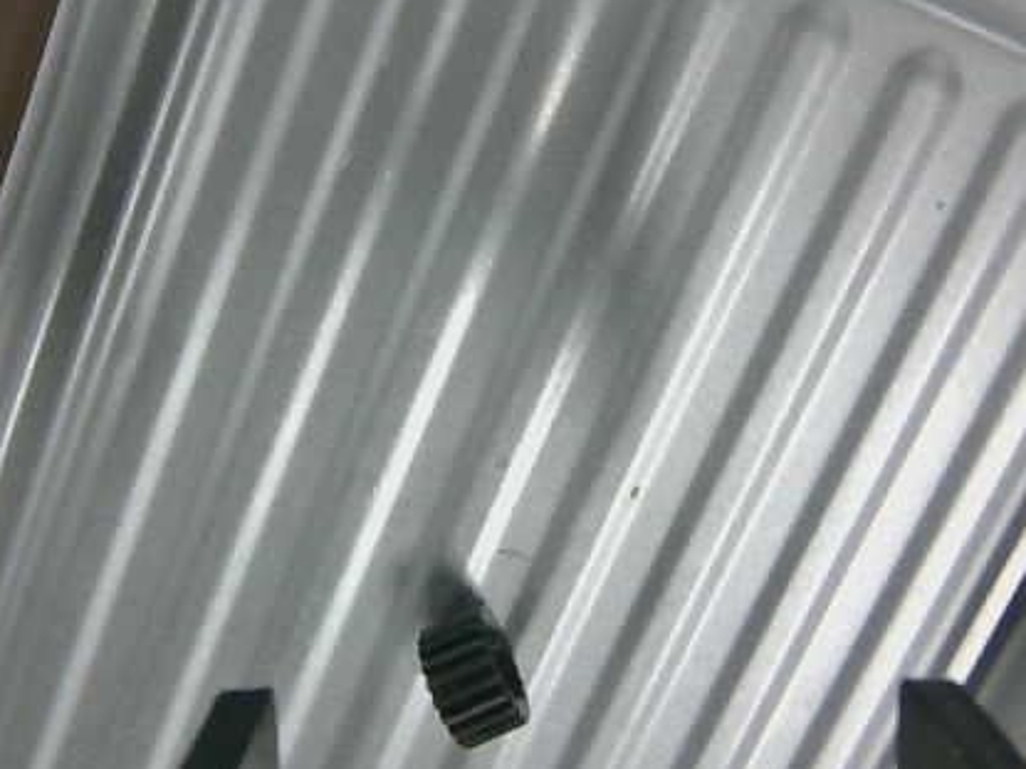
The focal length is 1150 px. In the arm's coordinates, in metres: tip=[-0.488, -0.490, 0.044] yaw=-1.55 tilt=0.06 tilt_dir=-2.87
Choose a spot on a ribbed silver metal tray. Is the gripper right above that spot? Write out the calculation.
Ribbed silver metal tray: pixel (594, 179)
Going straight down, the gripper lands at: (559, 588)
Gap right in the picture: about 0.007 m
Gap up in the picture: about 0.073 m
Picture right, in the arm's axes = (cos(yaw), sin(yaw)) = (cos(-1.55), sin(-1.55)) = (0.021, -1.000)
Picture up, in the arm's axes = (-sin(yaw), cos(yaw)) = (1.000, 0.021)
Move = gap right * picture right + gap up * picture up = 0.007 * (0.021, -1.000) + 0.073 * (1.000, 0.021) = (0.073, -0.005) m
New position = tip + move = (-0.488, -0.490) + (0.073, -0.005) = (-0.415, -0.495) m
Distance to move = sqrt(0.073^2 + (-0.005)^2) = 0.073 m
Lined up (within 0.02 m)? 0.073 >= 0.02, so no
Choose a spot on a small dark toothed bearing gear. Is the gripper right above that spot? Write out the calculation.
Small dark toothed bearing gear: pixel (468, 656)
Going straight down, the gripper lands at: (559, 588)
Gap right in the picture: about -0.016 m
Gap up in the picture: about -0.005 m
Picture right, in the arm's axes = (cos(yaw), sin(yaw)) = (cos(-1.55), sin(-1.55)) = (0.021, -1.000)
Picture up, in the arm's axes = (-sin(yaw), cos(yaw)) = (1.000, 0.021)
Move = gap right * picture right + gap up * picture up = -0.016 * (0.021, -1.000) + (-0.005) * (1.000, 0.021) = (-0.005, 0.016) m
New position = tip + move = (-0.488, -0.490) + (-0.005, 0.016) = (-0.493, -0.474) m
Distance to move = sqrt((-0.005)^2 + 0.016^2) = 0.017 m
Lined up (within 0.02 m)? 0.017 < 0.02, so yes
